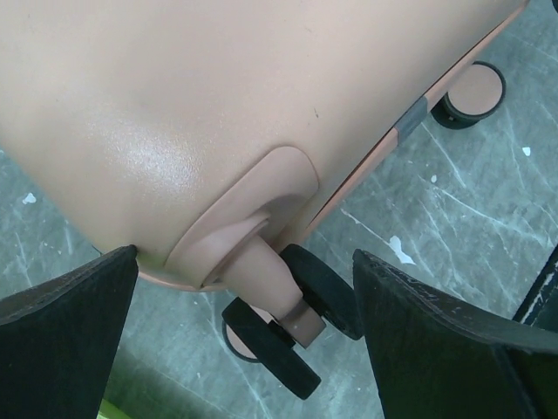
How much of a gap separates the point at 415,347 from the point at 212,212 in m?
0.08

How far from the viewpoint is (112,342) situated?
0.12 meters

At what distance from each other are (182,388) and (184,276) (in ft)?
0.76

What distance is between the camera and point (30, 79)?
0.14m

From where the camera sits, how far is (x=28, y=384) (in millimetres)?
77

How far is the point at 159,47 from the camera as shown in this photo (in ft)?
0.45

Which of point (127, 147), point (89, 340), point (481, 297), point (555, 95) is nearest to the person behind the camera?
point (89, 340)

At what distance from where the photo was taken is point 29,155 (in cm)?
14.5

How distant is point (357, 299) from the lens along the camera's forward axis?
0.14 metres

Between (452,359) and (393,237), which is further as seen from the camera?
(393,237)

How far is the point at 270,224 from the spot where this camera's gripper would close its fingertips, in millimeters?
17

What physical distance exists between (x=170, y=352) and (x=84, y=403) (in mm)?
242

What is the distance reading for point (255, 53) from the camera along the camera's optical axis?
0.14m

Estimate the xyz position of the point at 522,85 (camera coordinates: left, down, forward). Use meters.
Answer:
(-0.264, -0.134, 0.421)

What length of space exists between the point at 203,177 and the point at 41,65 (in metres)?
0.07

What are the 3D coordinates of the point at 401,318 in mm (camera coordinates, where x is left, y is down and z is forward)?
(-32, 29, 101)

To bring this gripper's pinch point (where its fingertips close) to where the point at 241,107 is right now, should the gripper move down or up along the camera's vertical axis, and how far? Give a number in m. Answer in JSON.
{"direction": "up", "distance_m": 0.056}

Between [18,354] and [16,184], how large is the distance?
13.66 inches

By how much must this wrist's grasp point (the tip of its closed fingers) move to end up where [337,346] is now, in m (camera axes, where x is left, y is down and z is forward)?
(-0.068, 0.106, 0.195)

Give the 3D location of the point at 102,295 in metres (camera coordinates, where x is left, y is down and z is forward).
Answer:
(0.055, 0.027, 0.114)

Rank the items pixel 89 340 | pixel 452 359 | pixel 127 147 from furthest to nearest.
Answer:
pixel 127 147 > pixel 89 340 > pixel 452 359

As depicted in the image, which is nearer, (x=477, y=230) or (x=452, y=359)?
(x=452, y=359)

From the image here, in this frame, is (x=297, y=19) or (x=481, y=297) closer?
(x=297, y=19)

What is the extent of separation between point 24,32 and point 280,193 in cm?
11.4

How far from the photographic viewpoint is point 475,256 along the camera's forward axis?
37.4cm

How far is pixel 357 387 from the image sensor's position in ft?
1.11

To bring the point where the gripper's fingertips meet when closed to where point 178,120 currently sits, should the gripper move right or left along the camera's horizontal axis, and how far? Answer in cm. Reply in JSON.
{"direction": "left", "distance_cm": 2.2}
